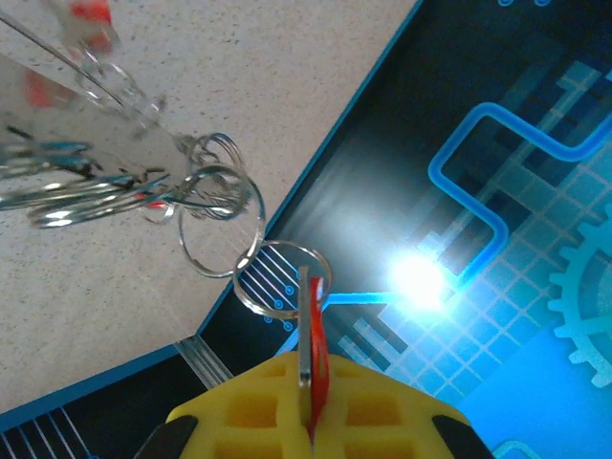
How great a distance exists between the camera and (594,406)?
1.551ft

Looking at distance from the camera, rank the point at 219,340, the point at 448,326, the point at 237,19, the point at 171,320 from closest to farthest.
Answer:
the point at 237,19, the point at 448,326, the point at 171,320, the point at 219,340

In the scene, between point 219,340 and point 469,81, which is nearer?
point 469,81

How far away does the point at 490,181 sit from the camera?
0.515 m

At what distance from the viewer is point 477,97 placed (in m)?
0.516

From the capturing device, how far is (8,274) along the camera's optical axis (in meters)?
0.316

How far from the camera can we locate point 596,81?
0.454m

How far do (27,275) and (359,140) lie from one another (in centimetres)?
46.5

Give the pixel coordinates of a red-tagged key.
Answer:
(314, 369)

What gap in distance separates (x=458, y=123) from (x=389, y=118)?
101 mm

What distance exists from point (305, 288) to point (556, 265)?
519mm

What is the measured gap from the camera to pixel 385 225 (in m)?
0.587

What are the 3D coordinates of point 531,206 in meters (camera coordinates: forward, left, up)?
(0.494, -0.298, 0.036)

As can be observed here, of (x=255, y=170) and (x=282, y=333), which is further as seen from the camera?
(x=282, y=333)

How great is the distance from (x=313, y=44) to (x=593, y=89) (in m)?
0.351

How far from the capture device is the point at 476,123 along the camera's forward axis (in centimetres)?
51.8

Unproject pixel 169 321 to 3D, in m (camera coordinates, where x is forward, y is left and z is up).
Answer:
(0.608, 0.224, -0.144)

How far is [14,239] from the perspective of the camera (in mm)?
299
